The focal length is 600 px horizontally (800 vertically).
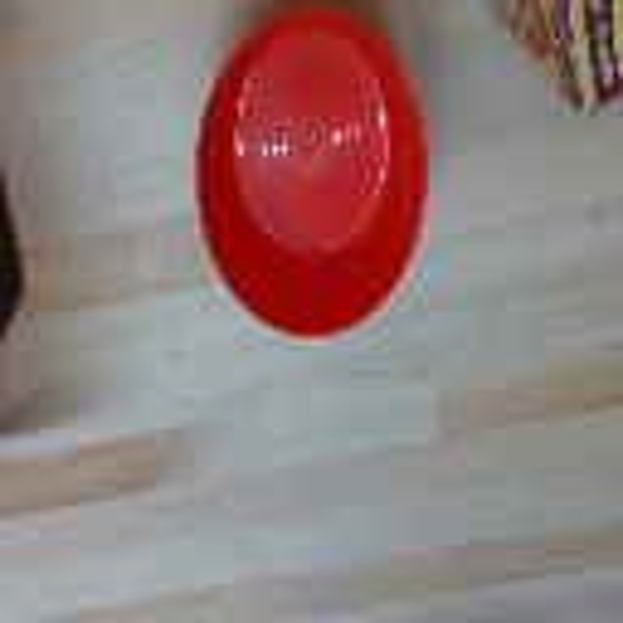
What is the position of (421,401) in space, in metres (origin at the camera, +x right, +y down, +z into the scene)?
(0.066, 0.042, 0.366)

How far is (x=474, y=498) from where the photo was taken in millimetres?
383

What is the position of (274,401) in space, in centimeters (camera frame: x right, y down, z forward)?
(-2.3, 4.2, 36.8)

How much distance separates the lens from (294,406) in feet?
1.21

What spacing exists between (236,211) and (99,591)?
0.22 metres

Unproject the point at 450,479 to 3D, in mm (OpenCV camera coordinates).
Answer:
(87, 80, 381)

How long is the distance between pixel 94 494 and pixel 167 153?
17.3 centimetres

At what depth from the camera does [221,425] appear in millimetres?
374

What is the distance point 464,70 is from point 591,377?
0.16 meters

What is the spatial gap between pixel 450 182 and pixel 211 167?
0.13m

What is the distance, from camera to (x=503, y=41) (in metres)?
0.30

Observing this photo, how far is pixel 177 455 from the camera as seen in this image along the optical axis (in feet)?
1.24

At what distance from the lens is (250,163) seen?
327 millimetres

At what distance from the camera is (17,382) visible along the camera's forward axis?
36.5 centimetres

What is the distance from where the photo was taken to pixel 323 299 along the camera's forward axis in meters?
0.32

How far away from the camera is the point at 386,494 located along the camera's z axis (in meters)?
0.39

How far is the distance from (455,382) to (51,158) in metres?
0.25

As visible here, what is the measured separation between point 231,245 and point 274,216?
30mm
